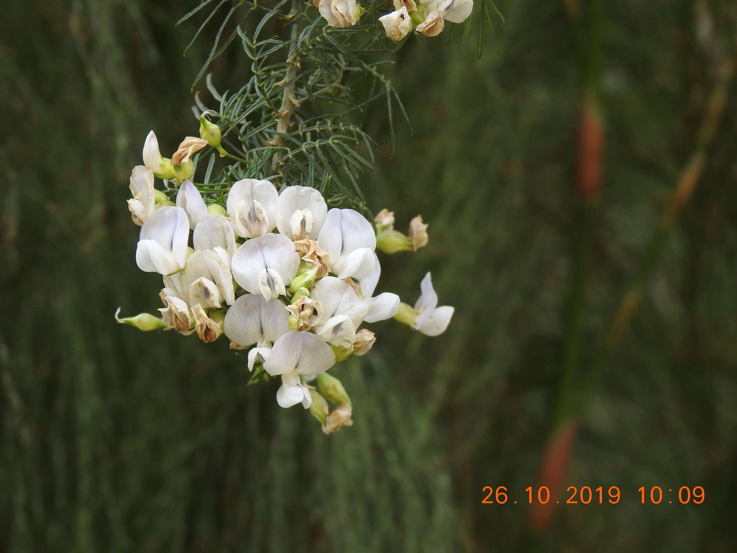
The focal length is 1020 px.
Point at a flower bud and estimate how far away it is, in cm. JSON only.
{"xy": [141, 320], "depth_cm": 20.3}
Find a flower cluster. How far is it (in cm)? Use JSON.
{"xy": [272, 274], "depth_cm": 18.0}
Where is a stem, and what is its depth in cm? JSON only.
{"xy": [286, 99], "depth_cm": 20.5}
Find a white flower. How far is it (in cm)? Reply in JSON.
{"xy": [298, 365], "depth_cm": 19.1}
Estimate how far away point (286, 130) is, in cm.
20.7
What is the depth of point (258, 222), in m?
0.19
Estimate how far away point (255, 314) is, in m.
0.19
